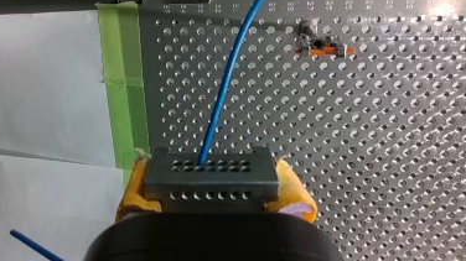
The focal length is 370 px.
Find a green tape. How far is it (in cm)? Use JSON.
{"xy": [120, 15], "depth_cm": 44.3}
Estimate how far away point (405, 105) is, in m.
0.420
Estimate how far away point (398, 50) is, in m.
0.403
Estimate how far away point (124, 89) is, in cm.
47.3
